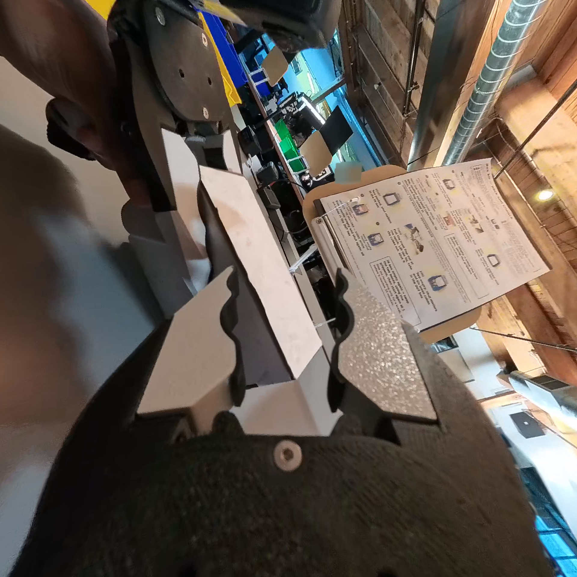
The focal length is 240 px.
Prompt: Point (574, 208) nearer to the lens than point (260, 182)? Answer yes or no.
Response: No

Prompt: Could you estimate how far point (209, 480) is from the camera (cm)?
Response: ~5 cm

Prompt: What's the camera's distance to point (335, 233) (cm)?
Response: ~43 cm

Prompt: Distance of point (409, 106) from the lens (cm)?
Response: ~499 cm

